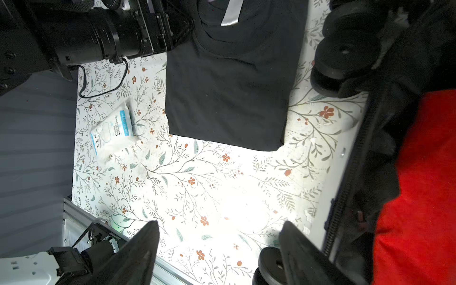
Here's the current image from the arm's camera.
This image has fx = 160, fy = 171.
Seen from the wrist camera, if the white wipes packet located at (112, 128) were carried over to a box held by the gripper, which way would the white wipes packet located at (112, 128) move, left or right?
right
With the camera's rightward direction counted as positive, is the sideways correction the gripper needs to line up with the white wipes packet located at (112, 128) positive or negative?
negative
